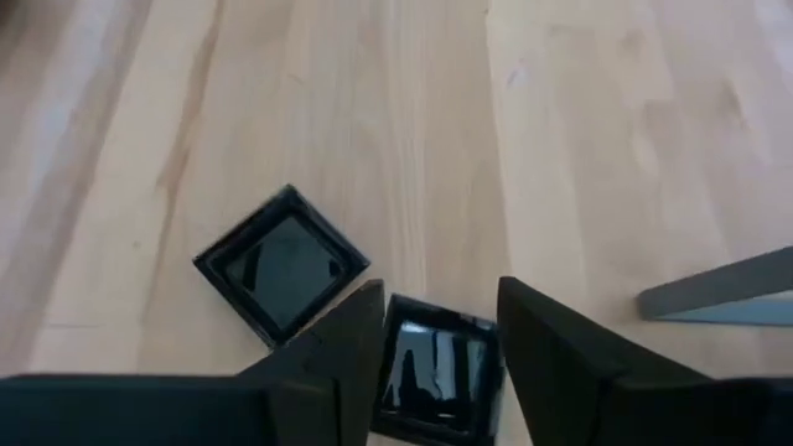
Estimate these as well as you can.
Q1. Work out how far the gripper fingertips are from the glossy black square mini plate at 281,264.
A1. about 12.1 cm

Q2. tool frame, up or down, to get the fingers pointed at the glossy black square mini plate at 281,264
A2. down

